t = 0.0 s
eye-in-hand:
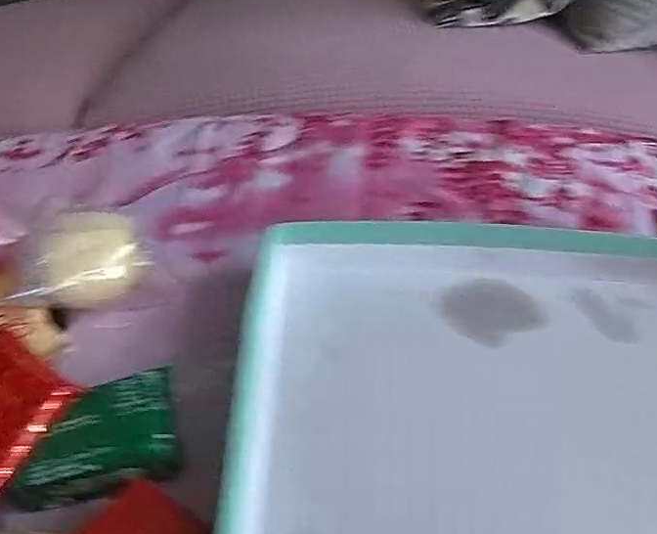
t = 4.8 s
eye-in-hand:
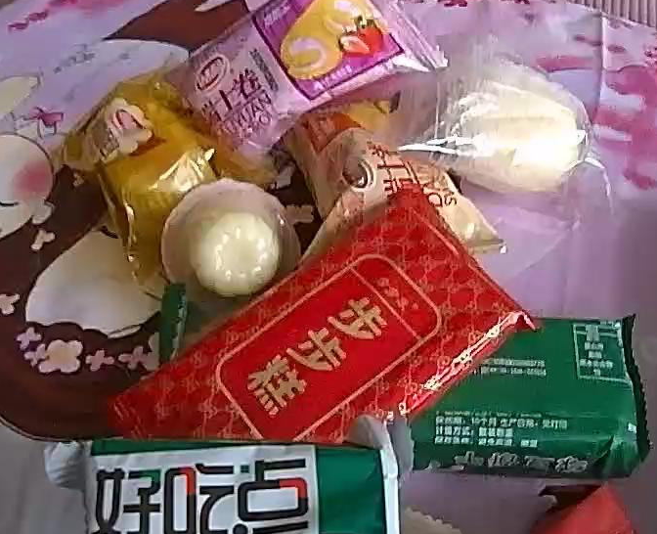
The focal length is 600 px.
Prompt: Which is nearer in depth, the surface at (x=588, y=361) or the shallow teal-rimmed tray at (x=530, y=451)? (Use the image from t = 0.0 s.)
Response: shallow teal-rimmed tray at (x=530, y=451)

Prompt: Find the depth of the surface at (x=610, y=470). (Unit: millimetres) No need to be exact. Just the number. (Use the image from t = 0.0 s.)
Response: 232

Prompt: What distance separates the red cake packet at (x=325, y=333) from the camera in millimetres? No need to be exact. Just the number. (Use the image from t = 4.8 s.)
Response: 163

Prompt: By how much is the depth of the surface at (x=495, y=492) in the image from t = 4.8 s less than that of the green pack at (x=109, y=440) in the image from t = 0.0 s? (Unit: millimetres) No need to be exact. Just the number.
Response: 57

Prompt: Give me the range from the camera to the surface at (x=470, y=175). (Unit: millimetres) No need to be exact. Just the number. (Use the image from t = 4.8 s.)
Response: 215

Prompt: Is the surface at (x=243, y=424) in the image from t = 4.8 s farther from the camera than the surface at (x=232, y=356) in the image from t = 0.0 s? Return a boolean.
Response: false

